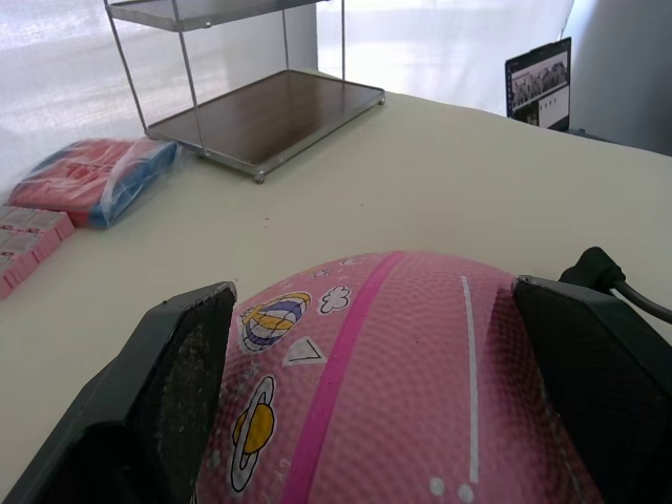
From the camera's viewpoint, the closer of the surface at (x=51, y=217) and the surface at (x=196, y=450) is the surface at (x=196, y=450).
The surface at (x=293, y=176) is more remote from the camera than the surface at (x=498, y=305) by 39.6 cm.
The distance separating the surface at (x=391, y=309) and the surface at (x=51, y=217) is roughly 43.7 cm.
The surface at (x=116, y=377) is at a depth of 6.0 cm.
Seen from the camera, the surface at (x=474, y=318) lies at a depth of 9.3 cm.
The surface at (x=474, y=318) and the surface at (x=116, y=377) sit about 7.1 cm from each other.
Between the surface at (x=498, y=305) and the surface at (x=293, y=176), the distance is 41.9 cm.
